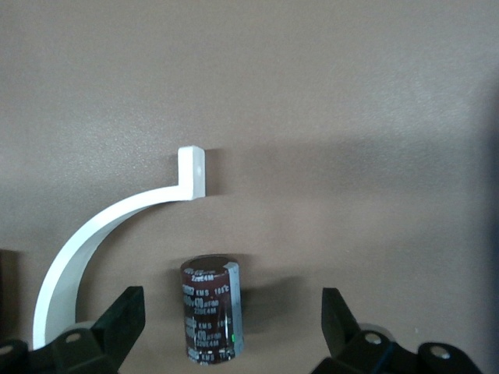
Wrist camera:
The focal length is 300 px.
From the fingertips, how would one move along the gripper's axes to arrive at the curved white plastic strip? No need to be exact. Approximately 61mm to the left, 46mm up and 18mm back.
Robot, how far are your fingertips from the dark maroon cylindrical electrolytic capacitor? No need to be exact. Distance is 26mm.
